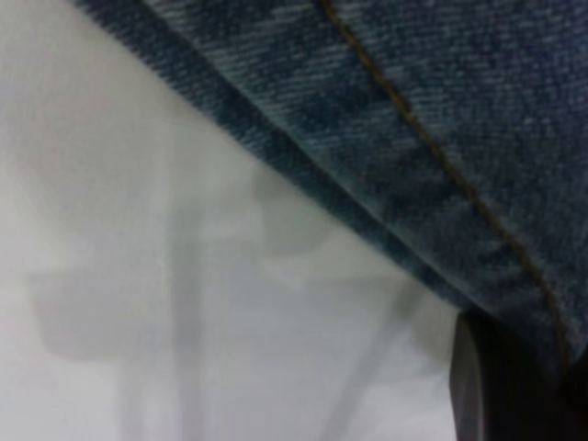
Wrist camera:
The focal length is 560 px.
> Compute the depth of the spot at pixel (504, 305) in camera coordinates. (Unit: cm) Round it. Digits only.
12
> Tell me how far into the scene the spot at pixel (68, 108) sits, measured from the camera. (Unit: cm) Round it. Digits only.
11
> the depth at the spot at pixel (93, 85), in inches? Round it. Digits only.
4
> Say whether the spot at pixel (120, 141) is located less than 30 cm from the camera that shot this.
Yes.
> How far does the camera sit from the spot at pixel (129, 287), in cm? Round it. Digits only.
13
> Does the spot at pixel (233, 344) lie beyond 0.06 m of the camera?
Yes.
